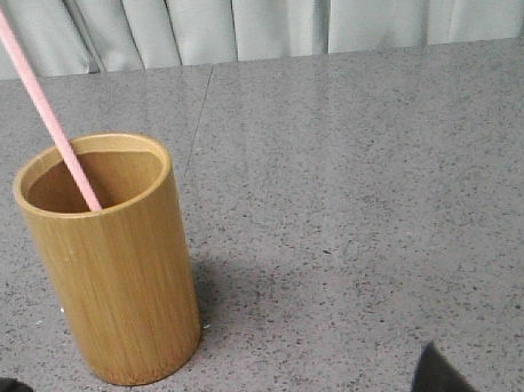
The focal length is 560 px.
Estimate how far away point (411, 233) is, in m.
0.418
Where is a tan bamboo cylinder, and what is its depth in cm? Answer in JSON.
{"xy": [125, 276], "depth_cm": 28.8}
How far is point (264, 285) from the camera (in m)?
0.398
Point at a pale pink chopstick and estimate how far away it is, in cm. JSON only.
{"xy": [41, 105], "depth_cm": 30.3}
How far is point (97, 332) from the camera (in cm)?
31.6
